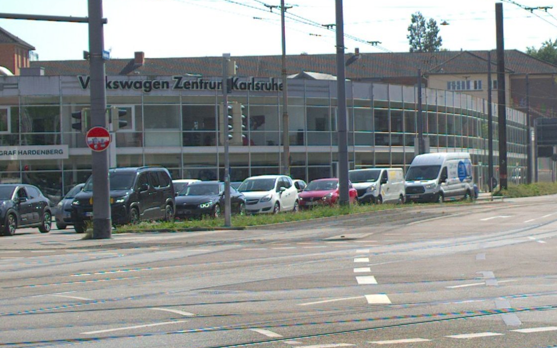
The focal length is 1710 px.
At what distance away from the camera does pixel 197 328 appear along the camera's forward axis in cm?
1646

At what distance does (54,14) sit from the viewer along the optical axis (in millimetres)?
42354

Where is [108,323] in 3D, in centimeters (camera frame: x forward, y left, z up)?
(1725, 171, -149)

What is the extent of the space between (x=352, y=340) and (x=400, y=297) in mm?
4993

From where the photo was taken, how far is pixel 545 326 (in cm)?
1551

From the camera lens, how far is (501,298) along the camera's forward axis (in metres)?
19.3

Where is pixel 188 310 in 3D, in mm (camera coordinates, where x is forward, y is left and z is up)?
(18269, 958, -1453)

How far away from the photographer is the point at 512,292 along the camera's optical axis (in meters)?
19.9

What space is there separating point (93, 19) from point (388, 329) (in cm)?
2738

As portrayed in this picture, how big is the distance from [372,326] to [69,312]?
4206 millimetres

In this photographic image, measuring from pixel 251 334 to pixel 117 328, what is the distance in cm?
171

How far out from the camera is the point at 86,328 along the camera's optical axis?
645 inches

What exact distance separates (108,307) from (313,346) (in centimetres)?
543

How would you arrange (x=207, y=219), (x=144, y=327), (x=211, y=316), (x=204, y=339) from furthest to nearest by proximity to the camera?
(x=207, y=219)
(x=211, y=316)
(x=144, y=327)
(x=204, y=339)

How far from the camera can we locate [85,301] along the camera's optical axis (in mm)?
20500

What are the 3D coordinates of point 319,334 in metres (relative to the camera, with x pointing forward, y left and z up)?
(15.36, -0.37, -1.44)

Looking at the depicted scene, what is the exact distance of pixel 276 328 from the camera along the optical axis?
640 inches

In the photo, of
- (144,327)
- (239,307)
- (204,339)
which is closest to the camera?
(204,339)

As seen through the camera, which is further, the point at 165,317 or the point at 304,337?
the point at 165,317

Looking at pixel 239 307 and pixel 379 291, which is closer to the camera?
pixel 239 307

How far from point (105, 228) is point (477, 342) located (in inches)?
1111

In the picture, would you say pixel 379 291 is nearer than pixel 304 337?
No

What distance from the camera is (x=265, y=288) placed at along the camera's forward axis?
863 inches
